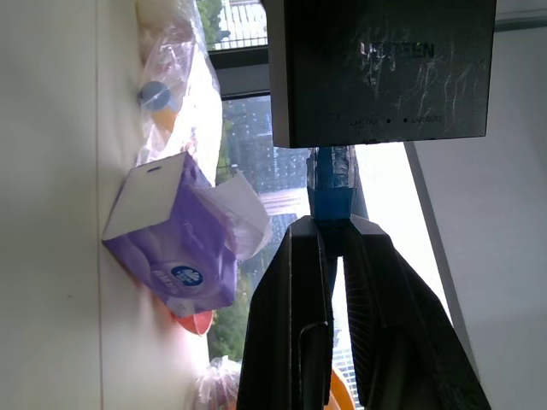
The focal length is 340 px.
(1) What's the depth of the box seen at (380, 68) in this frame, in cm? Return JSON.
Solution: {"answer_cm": 7.0}
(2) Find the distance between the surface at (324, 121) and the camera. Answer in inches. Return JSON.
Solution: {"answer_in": 2.8}
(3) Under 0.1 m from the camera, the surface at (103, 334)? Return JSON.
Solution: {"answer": false}
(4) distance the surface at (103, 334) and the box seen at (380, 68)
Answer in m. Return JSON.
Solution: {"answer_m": 0.223}
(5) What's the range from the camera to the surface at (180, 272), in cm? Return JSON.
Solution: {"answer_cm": 26.3}
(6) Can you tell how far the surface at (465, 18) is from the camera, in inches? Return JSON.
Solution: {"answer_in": 2.8}
